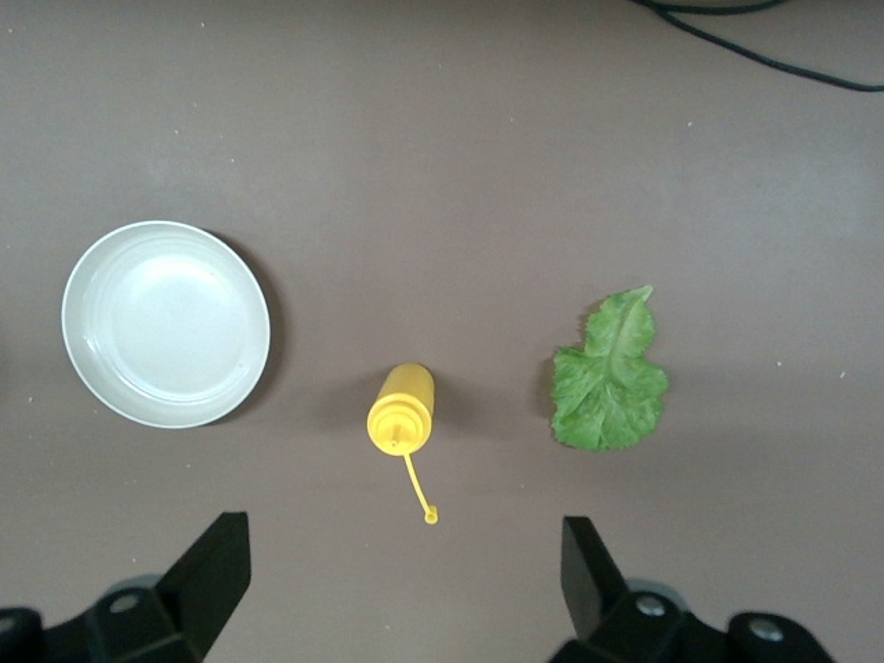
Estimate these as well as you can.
Input: If the arm on the image's left takes whichever of the two is further left, which does it take, the yellow squeeze bottle at (401, 415) or the lettuce leaf?
Output: The yellow squeeze bottle
Input: If the image were flipped top-to-bottom, would the yellow squeeze bottle at (401, 415) lie to the right or left of the lettuce leaf?
Output: Left
